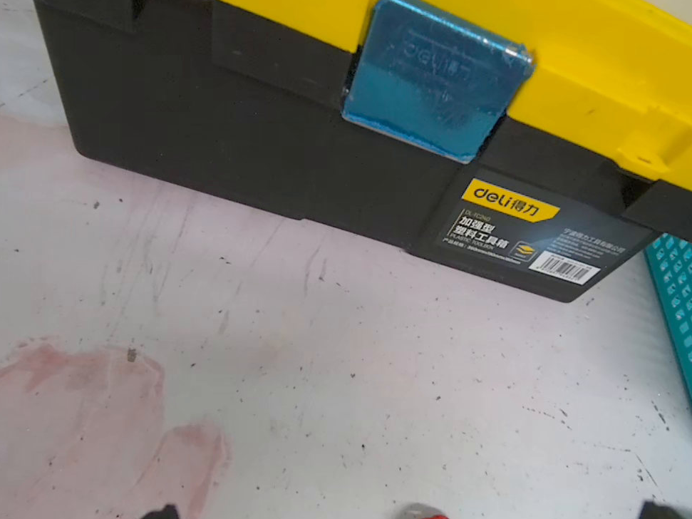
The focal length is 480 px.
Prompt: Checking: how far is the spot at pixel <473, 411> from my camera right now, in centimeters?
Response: In camera coordinates, the spot at pixel <473, 411> has a depth of 27 centimeters.

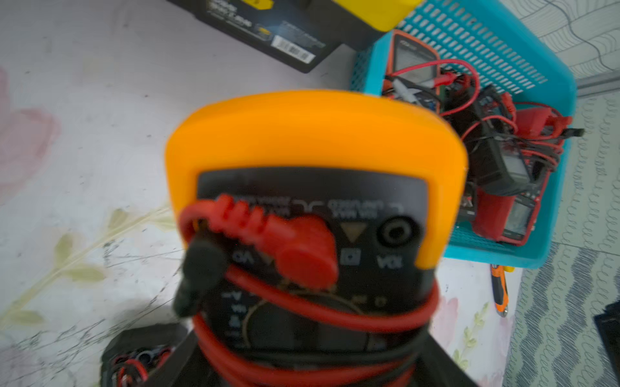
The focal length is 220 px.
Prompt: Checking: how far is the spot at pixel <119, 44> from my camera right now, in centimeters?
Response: In camera coordinates, the spot at pixel <119, 44> has a depth of 20 centimeters.

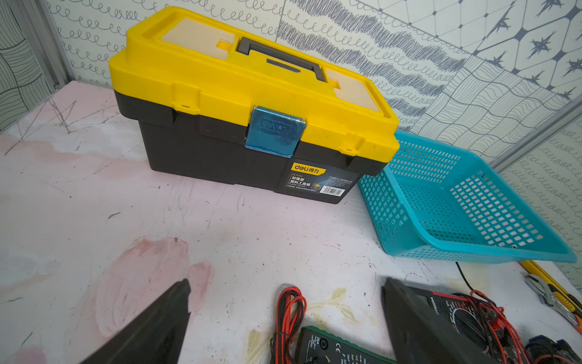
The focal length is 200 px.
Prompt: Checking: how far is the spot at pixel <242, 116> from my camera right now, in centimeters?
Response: In camera coordinates, the spot at pixel <242, 116> has a depth of 24 centimeters.

